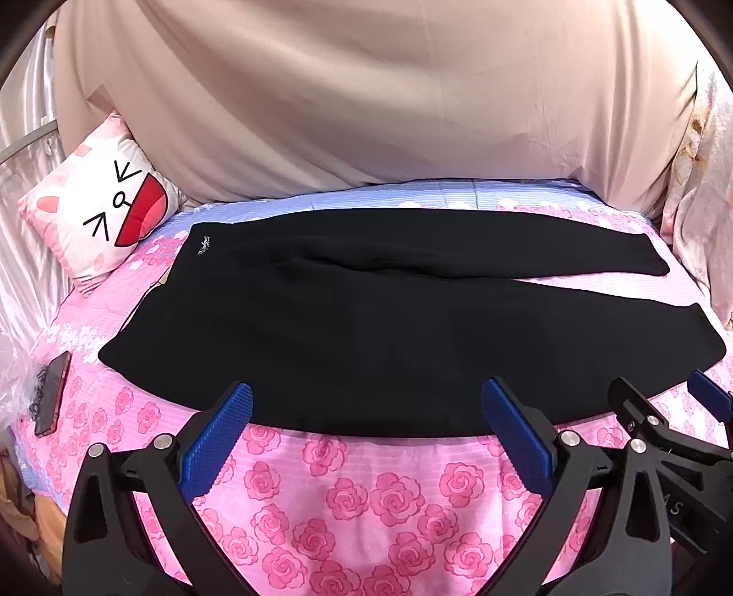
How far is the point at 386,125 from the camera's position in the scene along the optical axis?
0.401m

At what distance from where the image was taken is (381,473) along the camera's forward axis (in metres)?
0.174

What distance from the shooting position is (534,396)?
0.211 metres

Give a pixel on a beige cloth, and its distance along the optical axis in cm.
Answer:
(366,101), 36.1 cm

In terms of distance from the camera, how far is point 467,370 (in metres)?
0.241

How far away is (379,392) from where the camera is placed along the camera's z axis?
22.7cm

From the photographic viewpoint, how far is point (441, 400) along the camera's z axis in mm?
218

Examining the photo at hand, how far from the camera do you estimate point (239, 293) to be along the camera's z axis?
330 millimetres

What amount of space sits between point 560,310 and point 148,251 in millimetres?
765

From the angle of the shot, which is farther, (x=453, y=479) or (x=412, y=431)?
(x=412, y=431)

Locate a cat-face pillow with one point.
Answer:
(101,215)

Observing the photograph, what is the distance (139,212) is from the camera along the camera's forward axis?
47.7 cm

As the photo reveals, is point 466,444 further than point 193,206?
No

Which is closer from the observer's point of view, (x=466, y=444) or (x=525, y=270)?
(x=466, y=444)

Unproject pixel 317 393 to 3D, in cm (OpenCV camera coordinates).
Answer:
(-4.1, 8.0, 22.8)

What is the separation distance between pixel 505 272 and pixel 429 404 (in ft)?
0.689

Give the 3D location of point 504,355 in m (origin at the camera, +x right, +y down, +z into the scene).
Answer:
(0.136, 0.054, 0.249)

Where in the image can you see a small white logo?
(204,244)

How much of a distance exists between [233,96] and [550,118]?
0.570 m

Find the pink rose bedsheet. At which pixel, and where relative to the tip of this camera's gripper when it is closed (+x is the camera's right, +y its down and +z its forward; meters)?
(347, 499), offset (-0.012, 0.105, 0.030)

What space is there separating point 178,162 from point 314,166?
0.335 metres

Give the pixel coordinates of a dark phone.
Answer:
(52, 394)
